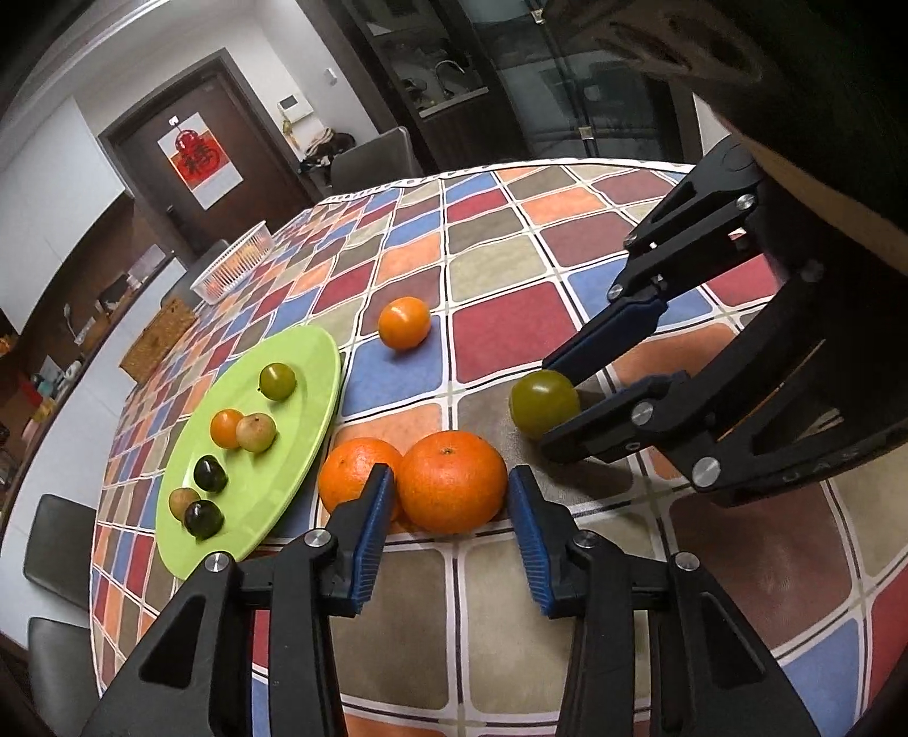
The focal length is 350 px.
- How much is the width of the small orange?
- About 33 mm.
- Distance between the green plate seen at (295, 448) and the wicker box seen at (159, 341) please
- Straight line: 842 mm.
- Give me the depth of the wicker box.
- Somewhere near 673 mm.
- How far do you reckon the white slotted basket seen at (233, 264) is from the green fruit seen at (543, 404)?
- I get 801 mm.
